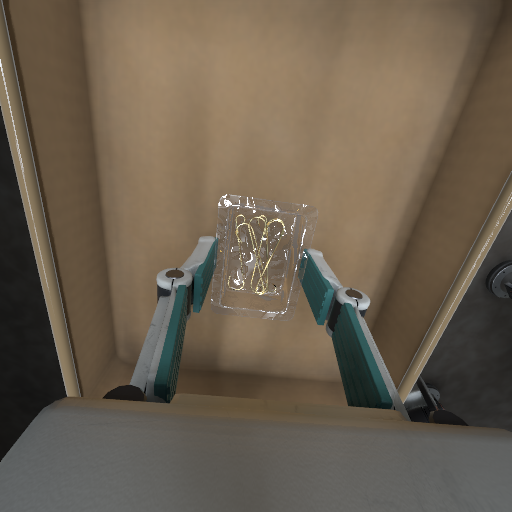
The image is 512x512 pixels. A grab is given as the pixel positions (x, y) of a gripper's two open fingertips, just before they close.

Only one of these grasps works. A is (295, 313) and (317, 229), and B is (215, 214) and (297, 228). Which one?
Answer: B

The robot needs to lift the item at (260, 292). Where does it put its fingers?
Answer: [[238, 246], [281, 252]]

